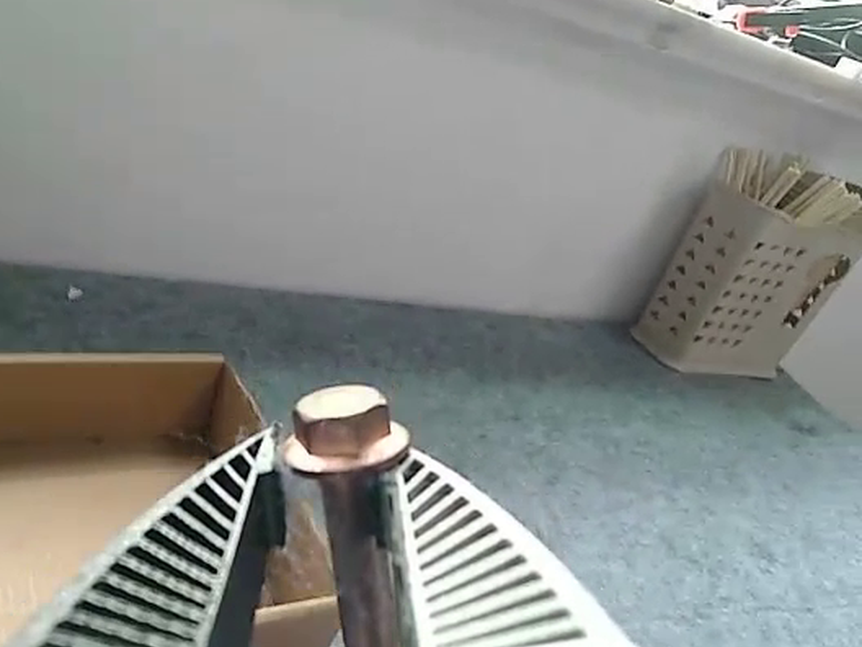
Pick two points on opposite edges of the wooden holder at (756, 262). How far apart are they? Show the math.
True span: about 15.2 cm
Opposite edges: (701, 372), (787, 216)
Apparent span = sqrt((787 - 701)^2 + (372 - 216)^2) = 178 px
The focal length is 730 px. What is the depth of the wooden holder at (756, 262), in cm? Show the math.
Depth = focal length * true span / apparent span = 730 * 15.2 / 178 = 62.3 cm
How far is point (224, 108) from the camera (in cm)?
46.4
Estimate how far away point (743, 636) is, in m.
0.377
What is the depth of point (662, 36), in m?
0.534
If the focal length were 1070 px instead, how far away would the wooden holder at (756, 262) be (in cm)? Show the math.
Depth = focal length * true span / apparent span = 1070 * 15.2 / 178 = 91.4 cm
